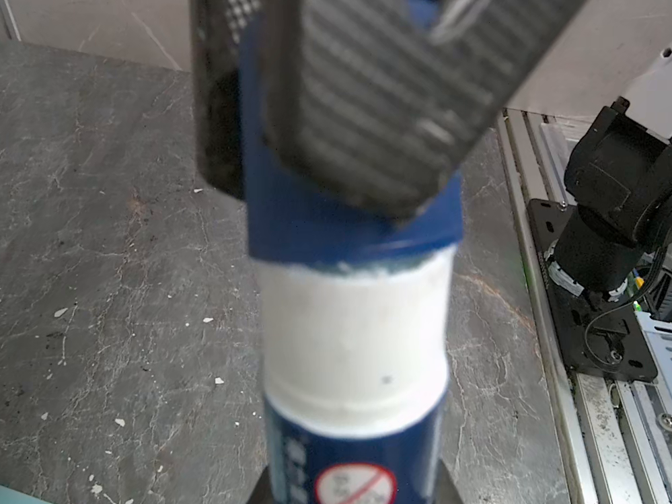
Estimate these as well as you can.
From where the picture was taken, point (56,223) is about 40.4 cm away.
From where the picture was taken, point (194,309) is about 35.4 cm away.
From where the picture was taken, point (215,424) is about 29.5 cm away.
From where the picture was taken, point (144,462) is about 27.6 cm away.
